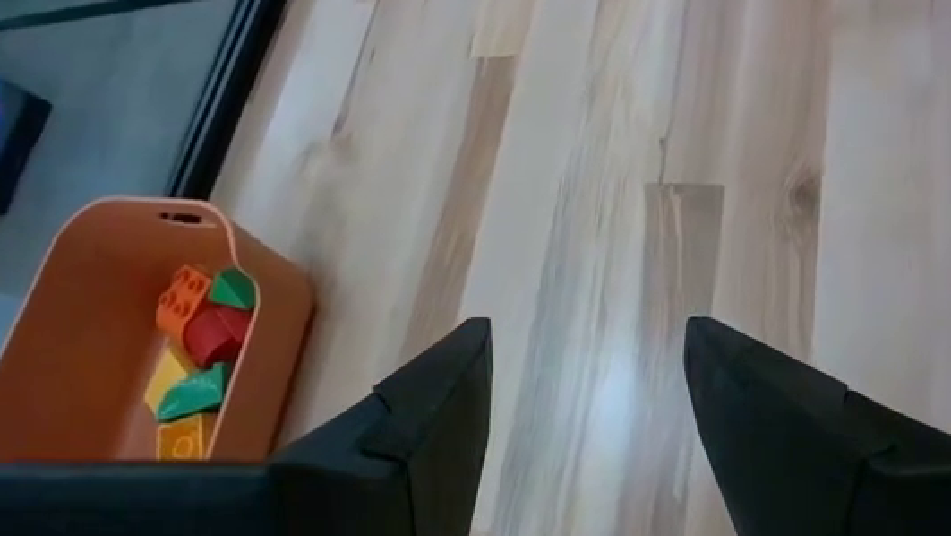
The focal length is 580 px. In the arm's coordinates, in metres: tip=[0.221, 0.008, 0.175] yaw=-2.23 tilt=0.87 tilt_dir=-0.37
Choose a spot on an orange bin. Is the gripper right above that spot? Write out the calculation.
Orange bin: pixel (59, 411)
Going straight down, the gripper lands at: (685, 458)
Gap right in the image ≈ -0.351 m
Gap up in the image ≈ 0.034 m
Image right, in the arm's axes = (cos(yaw), sin(yaw)) = (cos(-2.23), sin(-2.23)) = (-0.612, -0.790)
Image up, in the arm's axes = (-sin(yaw), cos(yaw)) = (0.790, -0.612)
Move = gap right × image right + gap up × image up = -0.351 × (-0.612, -0.790) + 0.034 × (0.790, -0.612) = (0.242, 0.256) m
Goal = tip + move = (0.221, 0.008) + (0.242, 0.256) = (0.463, 0.264) m
Distance to move = √(0.242² + 0.256²) = 0.352 m
Lined up (within 0.02 m)? 0.352 ≥ 0.02, so no
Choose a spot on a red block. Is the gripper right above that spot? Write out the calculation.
Red block: pixel (212, 345)
Going straight down, the gripper lands at: (685, 458)
Gap right in the image ≈ -0.263 m
Gap up in the image ≈ 0.070 m
Image right, in the arm's axes = (cos(yaw), sin(yaw)) = (cos(-2.23), sin(-2.23)) = (-0.612, -0.790)
Image up, in the arm's axes = (-sin(yaw), cos(yaw)) = (0.790, -0.612)
Move = gap right × image right + gap up × image up = -0.263 × (-0.612, -0.790) + 0.070 × (0.790, -0.612) = (0.216, 0.165) m
Goal = tip + move = (0.221, 0.008) + (0.216, 0.165) = (0.437, 0.173) m
Distance to move = √(0.216² + 0.165²) = 0.272 m
Lined up (within 0.02 m)? 0.272 ≥ 0.02, so no
